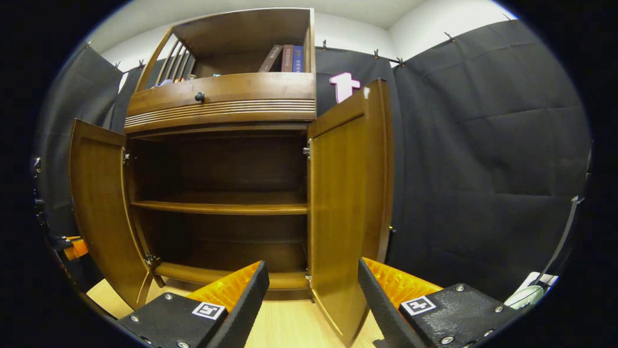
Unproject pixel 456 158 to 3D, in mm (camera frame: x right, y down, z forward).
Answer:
(777, -94, 779)

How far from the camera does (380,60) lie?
44.89 inches

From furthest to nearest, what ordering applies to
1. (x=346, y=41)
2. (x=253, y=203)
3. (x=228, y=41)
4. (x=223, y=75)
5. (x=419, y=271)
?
(x=346, y=41), (x=419, y=271), (x=228, y=41), (x=253, y=203), (x=223, y=75)

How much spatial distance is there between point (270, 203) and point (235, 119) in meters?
0.286

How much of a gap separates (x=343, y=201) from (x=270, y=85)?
1.231 feet

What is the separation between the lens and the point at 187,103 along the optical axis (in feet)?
1.309

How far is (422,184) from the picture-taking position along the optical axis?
3.337 ft

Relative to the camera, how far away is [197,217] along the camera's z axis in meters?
0.803

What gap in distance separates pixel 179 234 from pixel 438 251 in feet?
4.522

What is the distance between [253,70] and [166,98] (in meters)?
0.577

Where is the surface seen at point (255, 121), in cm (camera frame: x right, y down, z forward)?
(-13.2, -14.6, 43.8)

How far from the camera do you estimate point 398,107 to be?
1.138 m

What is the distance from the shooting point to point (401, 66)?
111.8 cm

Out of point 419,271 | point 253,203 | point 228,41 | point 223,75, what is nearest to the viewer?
point 223,75

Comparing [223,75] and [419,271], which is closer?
[223,75]

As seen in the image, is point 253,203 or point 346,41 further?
point 346,41

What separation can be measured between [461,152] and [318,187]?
2.798ft

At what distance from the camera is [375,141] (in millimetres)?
187

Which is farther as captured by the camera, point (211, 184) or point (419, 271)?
point (419, 271)

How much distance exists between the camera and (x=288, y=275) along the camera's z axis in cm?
58.4

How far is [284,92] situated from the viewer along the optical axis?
17.40 inches

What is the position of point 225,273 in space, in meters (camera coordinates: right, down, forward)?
(-0.297, 0.398, 0.539)

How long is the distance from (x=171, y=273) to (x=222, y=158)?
60.3 centimetres
